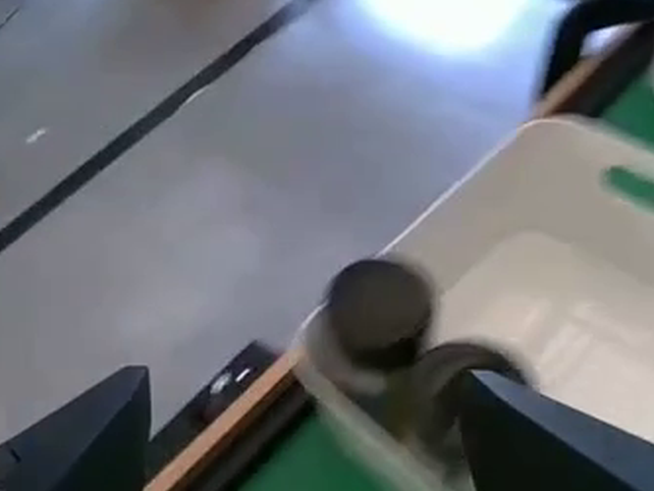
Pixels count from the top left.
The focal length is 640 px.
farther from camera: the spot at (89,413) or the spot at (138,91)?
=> The spot at (138,91)
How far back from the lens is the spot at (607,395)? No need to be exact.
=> Approximately 13 in
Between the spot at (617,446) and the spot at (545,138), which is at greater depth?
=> The spot at (545,138)
